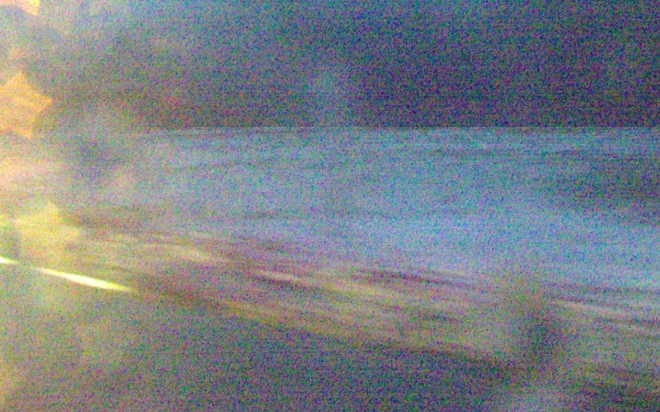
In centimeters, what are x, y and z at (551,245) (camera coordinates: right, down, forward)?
(244, 42, 878)

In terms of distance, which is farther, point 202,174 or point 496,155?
point 496,155

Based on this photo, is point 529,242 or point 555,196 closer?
point 529,242

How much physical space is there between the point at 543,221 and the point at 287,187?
383 inches

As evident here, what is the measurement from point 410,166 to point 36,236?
55.1 ft

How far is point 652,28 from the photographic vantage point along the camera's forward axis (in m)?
12.8

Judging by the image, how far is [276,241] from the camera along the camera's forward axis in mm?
9208

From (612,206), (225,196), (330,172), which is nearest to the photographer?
(612,206)

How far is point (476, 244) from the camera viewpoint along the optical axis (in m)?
8.60

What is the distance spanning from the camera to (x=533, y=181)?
20257mm

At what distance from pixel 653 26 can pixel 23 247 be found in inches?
399

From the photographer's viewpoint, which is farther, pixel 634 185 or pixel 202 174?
pixel 202 174

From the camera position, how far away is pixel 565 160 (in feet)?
87.2

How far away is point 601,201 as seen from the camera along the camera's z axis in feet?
49.3

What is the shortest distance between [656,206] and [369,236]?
6.99m

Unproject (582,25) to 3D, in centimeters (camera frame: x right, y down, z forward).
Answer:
(813, -560, 2496)

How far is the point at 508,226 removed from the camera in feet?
37.0

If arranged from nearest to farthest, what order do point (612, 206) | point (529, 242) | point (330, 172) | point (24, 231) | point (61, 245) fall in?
point (529, 242)
point (61, 245)
point (24, 231)
point (612, 206)
point (330, 172)

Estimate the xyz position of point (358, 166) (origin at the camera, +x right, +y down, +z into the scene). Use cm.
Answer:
(102, -133, 2738)

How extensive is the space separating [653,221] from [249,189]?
36.8ft

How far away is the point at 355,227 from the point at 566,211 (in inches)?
179

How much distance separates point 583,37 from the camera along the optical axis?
81.7 ft

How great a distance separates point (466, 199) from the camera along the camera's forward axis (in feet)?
54.3
